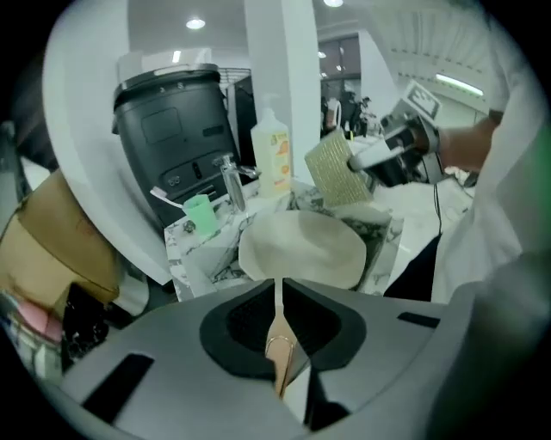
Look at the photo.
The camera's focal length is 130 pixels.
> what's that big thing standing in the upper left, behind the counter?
it's a large dark plastic bin with a lid.
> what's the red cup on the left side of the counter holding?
the cup is actually green, and it has a toothbrush in it.
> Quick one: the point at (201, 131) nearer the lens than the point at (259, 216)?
No
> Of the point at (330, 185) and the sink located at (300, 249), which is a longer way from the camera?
the sink located at (300, 249)
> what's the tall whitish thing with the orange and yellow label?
a plastic bottle
